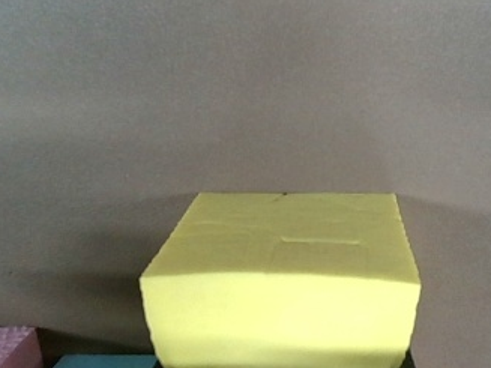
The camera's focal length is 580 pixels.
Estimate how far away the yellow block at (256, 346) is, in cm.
13.3
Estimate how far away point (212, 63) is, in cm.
17.2
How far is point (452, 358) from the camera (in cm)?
19.8
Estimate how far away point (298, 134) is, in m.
0.177
